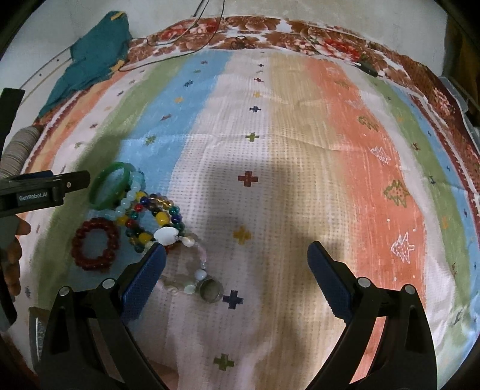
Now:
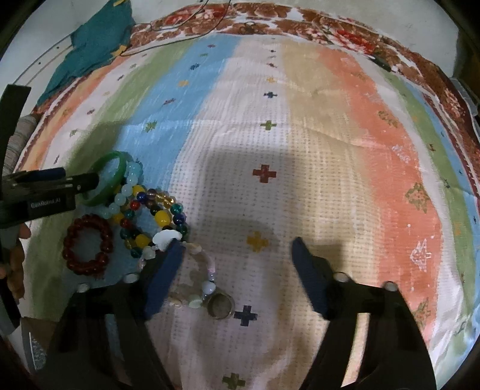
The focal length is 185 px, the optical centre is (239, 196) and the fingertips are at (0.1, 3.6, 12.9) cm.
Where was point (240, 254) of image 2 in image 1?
[228, 246]
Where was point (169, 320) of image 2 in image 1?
[167, 306]
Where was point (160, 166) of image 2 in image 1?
[159, 175]
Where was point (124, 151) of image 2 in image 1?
[127, 162]
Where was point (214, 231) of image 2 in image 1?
[206, 227]
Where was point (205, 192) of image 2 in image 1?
[198, 196]
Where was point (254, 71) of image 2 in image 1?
[242, 87]
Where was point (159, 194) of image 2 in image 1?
[159, 198]
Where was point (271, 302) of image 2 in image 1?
[255, 287]
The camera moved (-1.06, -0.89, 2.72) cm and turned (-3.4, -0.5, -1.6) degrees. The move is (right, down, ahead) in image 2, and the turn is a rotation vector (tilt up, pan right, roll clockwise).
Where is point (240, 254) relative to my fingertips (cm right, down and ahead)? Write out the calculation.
Match in image 1: (228, 246)
Lens distortion: small
With the camera's turn undone = (228, 246) rotated by (3.4, 0.5, 1.6) degrees = (229, 234)
Parallax in y = 234 - 254 = -20 px
Pixels from centre = 234 - 196 = 38 px
Depth = (focal length · move down - pixels from centre · move ahead) / parallax = (185 · (-0.89) - 38 · 2.72) / (-20) = (-164.65 - 103.36) / (-20) = -268.01 / (-20) = 13.4 cm
Right of the camera = (x - centre x) · depth / focal length = (240 - 239) · 13.4 / 185 = 0.1 cm
Down from the camera = (y - centre y) · depth / focal length = (254 - 196) · 13.4 / 185 = 4.2 cm
Offset = (right, down, depth) - fingertips = (0.1, 4.2, 13.4) - (0.1, 3.6, 12.9) = (0.0, 0.6, 0.5) cm
Between the fingers? yes
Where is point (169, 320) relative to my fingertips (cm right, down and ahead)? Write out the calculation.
Match in image 1: (167, 306)
Lens distortion: too large to triangulate
Depth by eye ≈ 10.9 cm
Right of the camera ≈ -5.4 cm
Down from the camera ≈ 9.4 cm
Offset = (right, down, depth) - fingertips = (-5.4, 9.4, 10.9) - (0.1, 3.6, 12.9) = (-5.5, 5.8, -2.0) cm
Between the fingers? no
